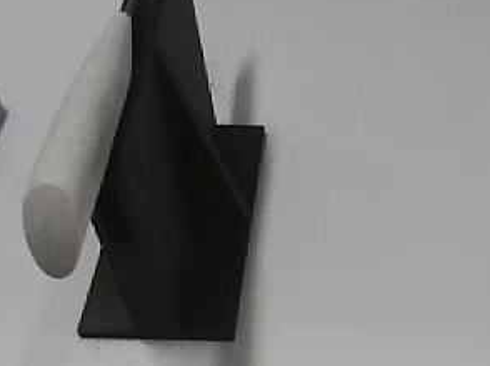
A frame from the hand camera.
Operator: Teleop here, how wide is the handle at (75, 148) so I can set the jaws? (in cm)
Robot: 2.5 cm.
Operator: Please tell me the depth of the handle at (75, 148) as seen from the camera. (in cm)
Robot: 28.6 cm.
